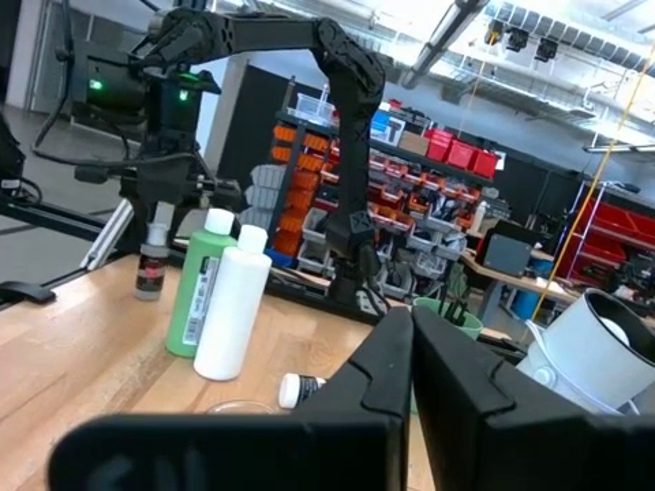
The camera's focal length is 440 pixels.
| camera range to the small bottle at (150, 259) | 57 centimeters |
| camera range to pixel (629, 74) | 396 centimeters |
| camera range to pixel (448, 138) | 220 centimeters |
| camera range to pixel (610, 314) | 45 centimeters |
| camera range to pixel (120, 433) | 4 centimeters |
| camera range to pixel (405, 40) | 430 centimeters |
